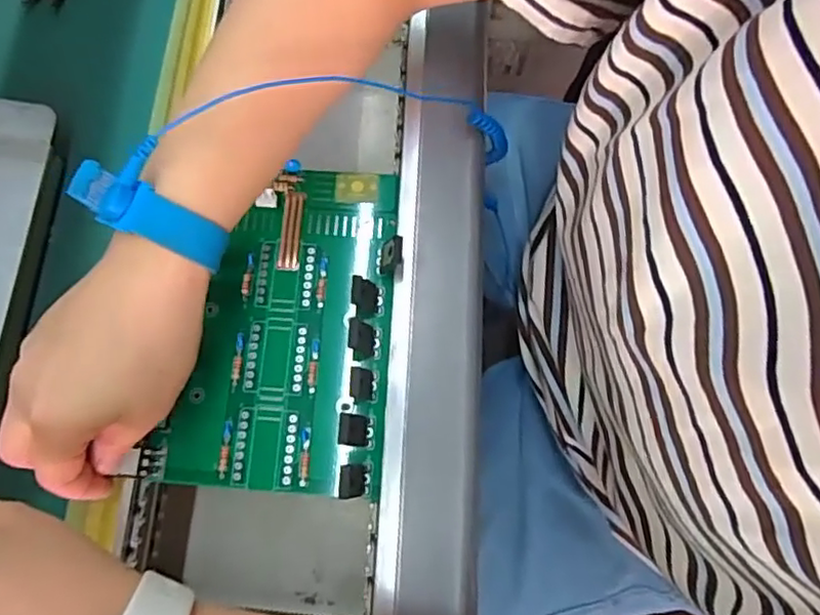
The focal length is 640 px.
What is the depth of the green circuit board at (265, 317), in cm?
34.5
